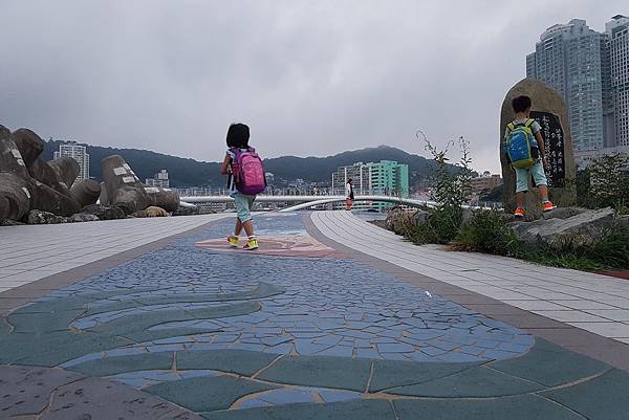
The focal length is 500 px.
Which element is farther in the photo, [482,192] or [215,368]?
[482,192]

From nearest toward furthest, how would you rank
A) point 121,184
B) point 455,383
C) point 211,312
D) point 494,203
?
point 455,383
point 211,312
point 494,203
point 121,184

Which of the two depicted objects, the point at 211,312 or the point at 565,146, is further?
the point at 565,146

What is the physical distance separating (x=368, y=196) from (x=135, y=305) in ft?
118

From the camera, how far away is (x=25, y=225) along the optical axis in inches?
546

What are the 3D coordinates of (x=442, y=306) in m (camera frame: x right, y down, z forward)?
(0.96, 0.72, 3.72)

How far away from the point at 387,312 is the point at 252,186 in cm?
400

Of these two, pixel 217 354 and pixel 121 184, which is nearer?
pixel 217 354

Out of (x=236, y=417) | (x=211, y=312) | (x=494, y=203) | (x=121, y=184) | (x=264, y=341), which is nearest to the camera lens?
(x=236, y=417)

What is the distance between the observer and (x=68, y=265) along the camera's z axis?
5754mm

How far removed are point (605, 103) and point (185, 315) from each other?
17183mm

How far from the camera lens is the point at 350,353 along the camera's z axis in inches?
99.6

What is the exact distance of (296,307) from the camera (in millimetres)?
3582

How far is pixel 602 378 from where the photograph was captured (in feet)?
7.23

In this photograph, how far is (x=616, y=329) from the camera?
3072 mm

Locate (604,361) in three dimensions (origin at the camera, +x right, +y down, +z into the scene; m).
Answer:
(1.42, 0.75, 2.43)

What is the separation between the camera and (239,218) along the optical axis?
295 inches

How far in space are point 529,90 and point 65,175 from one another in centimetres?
1789

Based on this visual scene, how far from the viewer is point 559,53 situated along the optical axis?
650 inches

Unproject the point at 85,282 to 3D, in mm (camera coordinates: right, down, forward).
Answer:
(-2118, 669, 4582)

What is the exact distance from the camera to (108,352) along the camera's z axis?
252 cm

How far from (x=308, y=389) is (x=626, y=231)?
18.4ft

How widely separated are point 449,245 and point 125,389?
6.93 m
